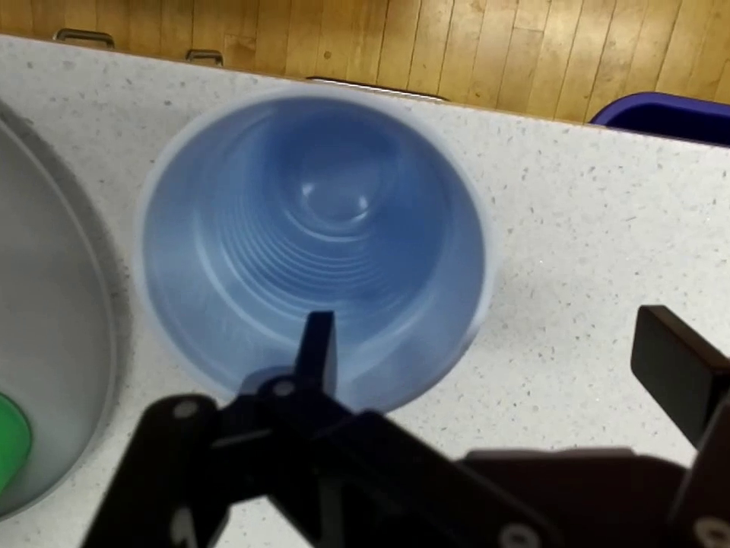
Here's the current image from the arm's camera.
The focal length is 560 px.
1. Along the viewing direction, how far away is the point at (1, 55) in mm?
238
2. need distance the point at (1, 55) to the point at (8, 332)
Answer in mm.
128
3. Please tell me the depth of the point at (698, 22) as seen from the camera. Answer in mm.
1023
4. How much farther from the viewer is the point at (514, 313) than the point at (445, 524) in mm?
200
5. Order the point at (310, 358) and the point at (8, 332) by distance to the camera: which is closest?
point at (310, 358)
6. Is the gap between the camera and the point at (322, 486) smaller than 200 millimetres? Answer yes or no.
Yes.
